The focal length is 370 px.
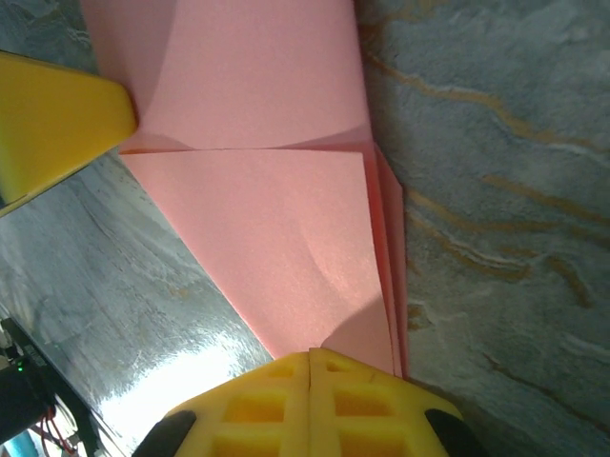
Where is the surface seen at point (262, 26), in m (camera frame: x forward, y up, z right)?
(0.071, 0.039, -0.008)

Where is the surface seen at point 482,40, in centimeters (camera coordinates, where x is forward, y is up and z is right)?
(5.0, 2.6, 2.4)

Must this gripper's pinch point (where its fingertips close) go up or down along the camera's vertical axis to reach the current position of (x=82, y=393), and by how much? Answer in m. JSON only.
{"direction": "down", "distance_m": 0.097}

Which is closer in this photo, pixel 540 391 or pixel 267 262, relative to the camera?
pixel 540 391

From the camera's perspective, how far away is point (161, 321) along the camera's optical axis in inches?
5.87

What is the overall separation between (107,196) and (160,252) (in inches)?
1.46

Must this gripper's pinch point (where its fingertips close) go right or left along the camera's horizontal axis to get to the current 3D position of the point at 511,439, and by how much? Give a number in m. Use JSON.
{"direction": "right", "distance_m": 0.036}

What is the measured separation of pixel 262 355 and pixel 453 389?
5.7 centimetres

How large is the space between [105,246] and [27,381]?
28.6cm

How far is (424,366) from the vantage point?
74 mm

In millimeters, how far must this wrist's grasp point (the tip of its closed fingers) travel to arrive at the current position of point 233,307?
31

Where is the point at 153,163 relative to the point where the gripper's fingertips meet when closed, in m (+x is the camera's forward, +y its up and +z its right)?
(0.019, 0.055, -0.047)

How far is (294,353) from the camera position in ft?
0.288

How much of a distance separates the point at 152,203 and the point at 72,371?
0.807ft

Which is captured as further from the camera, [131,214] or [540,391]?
[131,214]

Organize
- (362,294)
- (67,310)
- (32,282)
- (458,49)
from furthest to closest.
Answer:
1. (32,282)
2. (67,310)
3. (362,294)
4. (458,49)

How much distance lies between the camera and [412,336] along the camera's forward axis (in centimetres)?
7.3

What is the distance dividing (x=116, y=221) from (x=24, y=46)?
82mm

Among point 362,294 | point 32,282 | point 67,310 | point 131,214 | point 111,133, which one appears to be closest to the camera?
point 362,294

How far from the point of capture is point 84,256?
0.186 metres

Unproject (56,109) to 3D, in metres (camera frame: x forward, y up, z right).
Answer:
(0.093, 0.030, -0.063)

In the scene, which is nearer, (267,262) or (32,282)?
(267,262)

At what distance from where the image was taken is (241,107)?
0.082 m

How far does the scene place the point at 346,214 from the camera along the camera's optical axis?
0.238ft

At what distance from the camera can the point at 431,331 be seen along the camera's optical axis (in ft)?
0.230

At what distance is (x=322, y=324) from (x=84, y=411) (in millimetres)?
319

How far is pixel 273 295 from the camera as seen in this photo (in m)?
0.096
